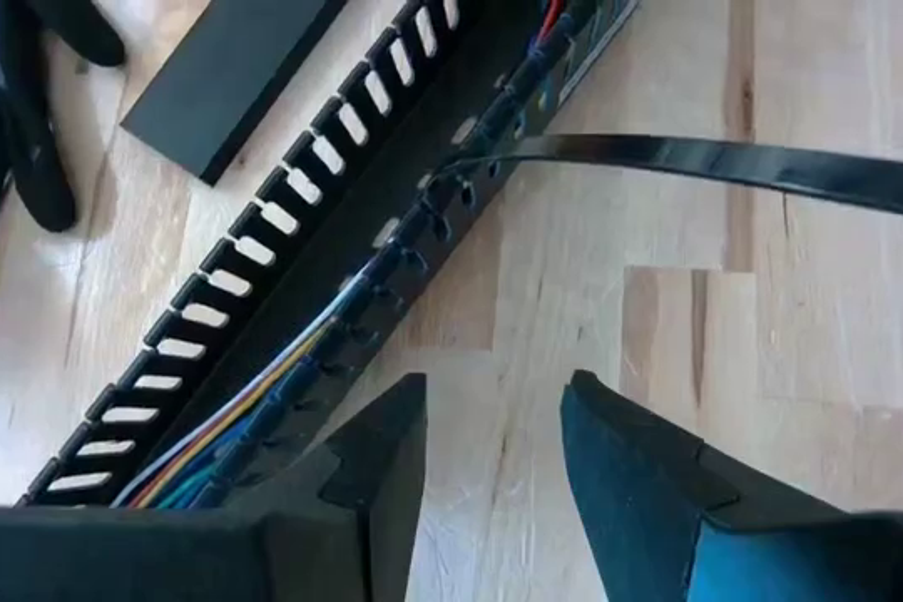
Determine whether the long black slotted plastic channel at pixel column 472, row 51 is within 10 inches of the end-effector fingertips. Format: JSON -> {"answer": true}
